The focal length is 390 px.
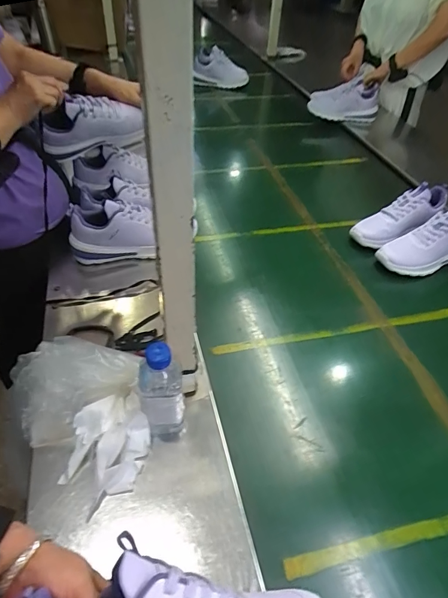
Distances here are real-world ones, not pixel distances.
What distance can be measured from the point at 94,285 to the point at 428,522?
28.36 inches

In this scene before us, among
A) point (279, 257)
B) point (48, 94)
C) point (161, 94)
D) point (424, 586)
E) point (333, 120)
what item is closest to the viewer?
point (161, 94)

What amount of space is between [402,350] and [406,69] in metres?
1.205

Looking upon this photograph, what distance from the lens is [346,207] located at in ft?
5.692

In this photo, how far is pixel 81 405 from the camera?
1.842ft

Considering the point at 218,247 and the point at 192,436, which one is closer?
the point at 192,436

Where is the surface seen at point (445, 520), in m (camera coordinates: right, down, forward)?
(0.299, 0.299, 0.526)

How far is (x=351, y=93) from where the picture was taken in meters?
1.416

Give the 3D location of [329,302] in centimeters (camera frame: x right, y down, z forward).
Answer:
(21.7, 0.8, 80.1)

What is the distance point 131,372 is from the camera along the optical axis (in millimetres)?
585

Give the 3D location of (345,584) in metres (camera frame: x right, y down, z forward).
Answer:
(0.147, 0.345, 0.471)

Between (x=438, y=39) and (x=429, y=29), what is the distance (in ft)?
0.150

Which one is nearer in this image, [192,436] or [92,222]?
[192,436]

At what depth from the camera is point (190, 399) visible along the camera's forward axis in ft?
2.015

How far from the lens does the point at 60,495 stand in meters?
0.512

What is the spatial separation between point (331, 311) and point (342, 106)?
1.023 metres

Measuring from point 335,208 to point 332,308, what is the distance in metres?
1.063

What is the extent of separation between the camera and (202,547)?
46.9 centimetres

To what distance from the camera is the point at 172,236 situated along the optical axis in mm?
408

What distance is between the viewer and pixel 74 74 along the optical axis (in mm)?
848

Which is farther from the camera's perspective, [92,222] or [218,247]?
[218,247]

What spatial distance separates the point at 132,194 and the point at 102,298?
0.252 m

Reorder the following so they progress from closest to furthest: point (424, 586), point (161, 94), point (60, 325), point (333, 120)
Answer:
1. point (161, 94)
2. point (424, 586)
3. point (60, 325)
4. point (333, 120)
